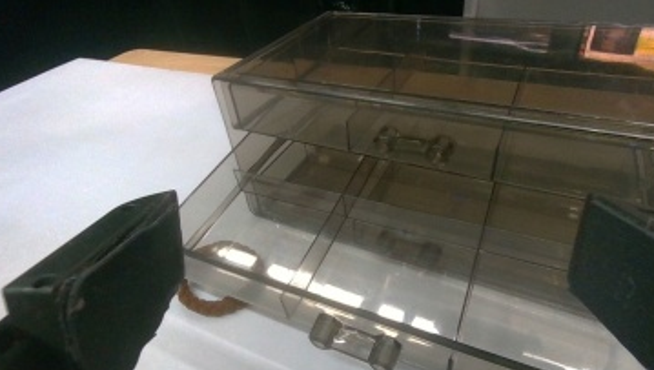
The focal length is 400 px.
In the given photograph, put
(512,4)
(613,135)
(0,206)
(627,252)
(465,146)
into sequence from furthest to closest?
(512,4), (0,206), (465,146), (613,135), (627,252)

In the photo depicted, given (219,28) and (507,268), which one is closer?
(507,268)

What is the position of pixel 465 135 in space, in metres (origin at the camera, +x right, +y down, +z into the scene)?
(0.060, -0.021, 0.171)

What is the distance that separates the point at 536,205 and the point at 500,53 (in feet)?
0.339

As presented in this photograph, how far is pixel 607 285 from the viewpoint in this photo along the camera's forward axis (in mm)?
79

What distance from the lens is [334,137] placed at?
20.5 centimetres

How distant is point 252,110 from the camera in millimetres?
222

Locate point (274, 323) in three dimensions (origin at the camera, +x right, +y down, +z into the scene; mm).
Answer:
(-28, 75, 214)

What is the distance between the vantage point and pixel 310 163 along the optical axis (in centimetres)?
22.4

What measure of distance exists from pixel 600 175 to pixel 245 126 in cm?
17.7

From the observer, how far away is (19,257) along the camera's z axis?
277 mm

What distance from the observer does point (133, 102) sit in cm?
45.9

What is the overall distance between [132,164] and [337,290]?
0.767 ft

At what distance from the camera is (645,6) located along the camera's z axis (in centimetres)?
123.4

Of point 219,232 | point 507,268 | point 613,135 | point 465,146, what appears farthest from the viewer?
point 219,232

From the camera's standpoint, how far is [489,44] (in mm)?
238

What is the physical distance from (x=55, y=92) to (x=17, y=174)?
0.197 m

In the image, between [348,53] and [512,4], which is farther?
[512,4]

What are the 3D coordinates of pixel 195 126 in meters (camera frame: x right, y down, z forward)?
(-0.131, -0.058, 0.397)

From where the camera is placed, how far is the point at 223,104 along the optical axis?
0.229m

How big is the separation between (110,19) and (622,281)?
173.3 centimetres

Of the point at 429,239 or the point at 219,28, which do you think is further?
the point at 219,28

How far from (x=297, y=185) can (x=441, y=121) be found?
0.326ft
